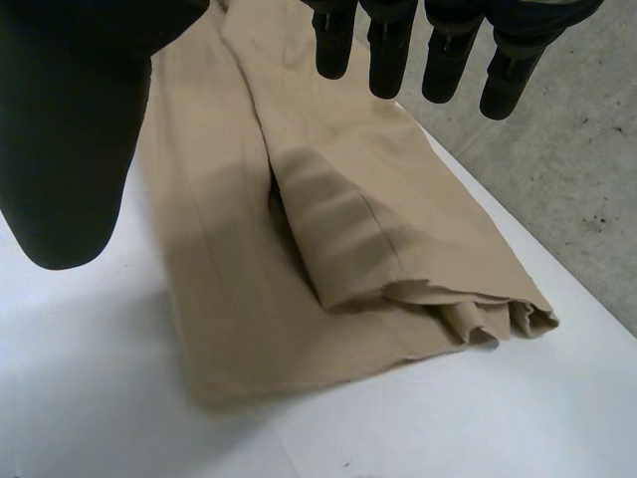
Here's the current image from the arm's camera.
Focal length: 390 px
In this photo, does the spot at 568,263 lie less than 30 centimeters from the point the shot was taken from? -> no
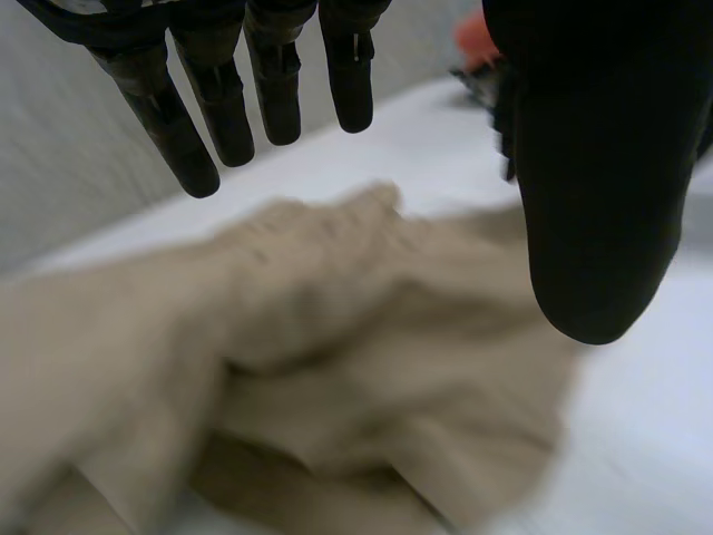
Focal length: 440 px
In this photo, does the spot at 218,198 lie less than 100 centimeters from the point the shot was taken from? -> yes
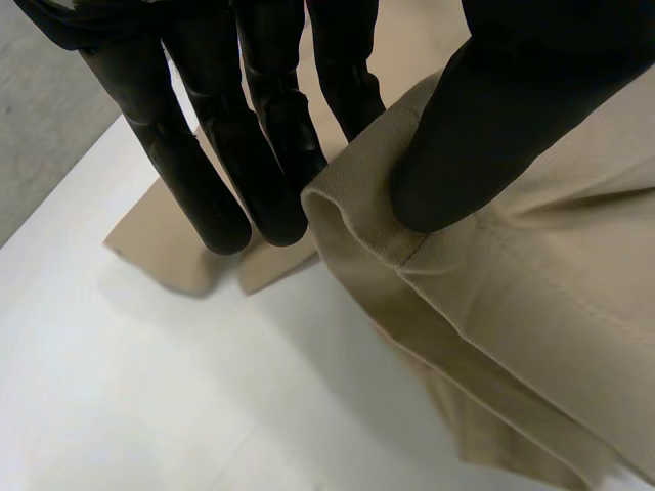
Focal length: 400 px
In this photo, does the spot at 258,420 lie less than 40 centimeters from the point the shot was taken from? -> yes
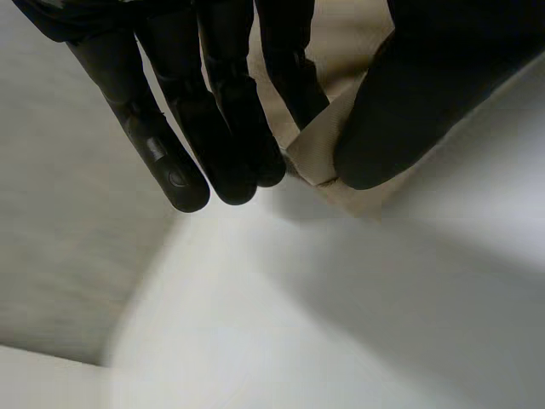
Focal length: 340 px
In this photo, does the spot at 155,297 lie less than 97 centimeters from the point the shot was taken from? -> yes
